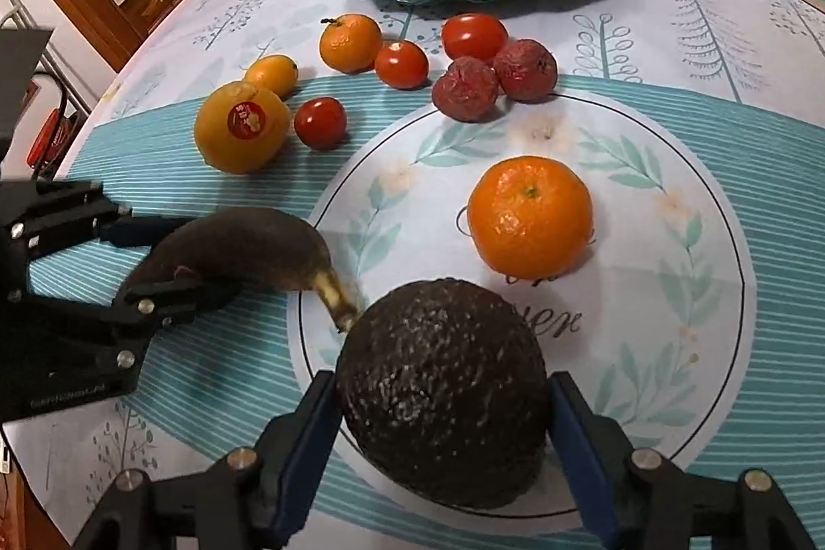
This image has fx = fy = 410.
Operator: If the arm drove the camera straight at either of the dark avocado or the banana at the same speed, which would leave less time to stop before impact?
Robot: the dark avocado
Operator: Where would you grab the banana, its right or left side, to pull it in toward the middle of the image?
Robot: right
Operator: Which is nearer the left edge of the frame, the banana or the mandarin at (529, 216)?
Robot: the banana
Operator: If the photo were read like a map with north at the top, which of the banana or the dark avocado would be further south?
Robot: the dark avocado
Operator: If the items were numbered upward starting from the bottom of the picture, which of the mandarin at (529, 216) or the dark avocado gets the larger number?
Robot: the mandarin
